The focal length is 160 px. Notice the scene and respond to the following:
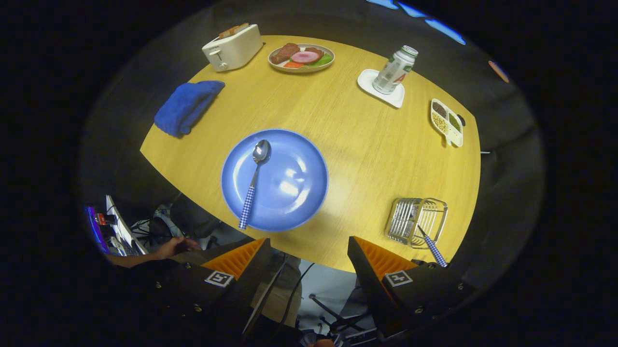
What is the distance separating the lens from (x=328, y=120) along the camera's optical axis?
12.95 inches

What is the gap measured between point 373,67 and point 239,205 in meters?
0.611

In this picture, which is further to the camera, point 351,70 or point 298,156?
point 351,70

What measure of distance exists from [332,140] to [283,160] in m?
0.113

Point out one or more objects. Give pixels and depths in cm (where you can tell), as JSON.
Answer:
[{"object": "table", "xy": [367, 144], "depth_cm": 32.1}, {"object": "blue cloth", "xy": [187, 107]}, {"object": "bottle", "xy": [395, 70]}, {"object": "spoon", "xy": [253, 185], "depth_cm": 28.5}, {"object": "white coaster", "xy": [393, 99], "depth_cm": 33.9}, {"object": "toaster", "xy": [232, 47]}]

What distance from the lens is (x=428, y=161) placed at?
319 millimetres

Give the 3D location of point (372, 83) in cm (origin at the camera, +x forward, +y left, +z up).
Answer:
(34.8, -17.0, 31.8)

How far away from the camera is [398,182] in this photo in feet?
1.015

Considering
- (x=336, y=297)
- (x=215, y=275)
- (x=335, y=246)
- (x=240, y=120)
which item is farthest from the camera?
(x=336, y=297)

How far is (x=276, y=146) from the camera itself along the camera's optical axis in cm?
30.7

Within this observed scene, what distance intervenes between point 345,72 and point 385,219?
469mm

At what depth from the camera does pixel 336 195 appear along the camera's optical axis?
302 mm

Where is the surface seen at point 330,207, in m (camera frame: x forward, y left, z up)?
(0.298, -0.033, -0.061)

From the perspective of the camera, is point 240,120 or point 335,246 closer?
point 335,246

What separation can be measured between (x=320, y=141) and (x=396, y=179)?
0.188 m

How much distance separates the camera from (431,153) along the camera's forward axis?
32.3 centimetres

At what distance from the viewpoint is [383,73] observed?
274mm

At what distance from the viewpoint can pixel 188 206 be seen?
1.749 feet
